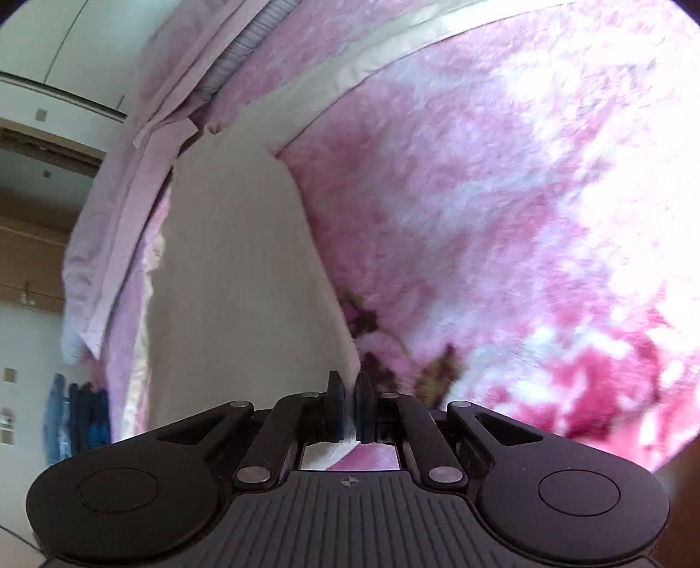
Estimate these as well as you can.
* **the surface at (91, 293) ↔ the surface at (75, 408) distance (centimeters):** 33.6
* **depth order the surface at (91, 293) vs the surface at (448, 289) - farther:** surface at (91, 293)
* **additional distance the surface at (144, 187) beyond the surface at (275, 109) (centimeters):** 25.2
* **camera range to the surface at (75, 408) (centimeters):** 64.4
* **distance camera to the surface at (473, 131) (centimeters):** 19.6
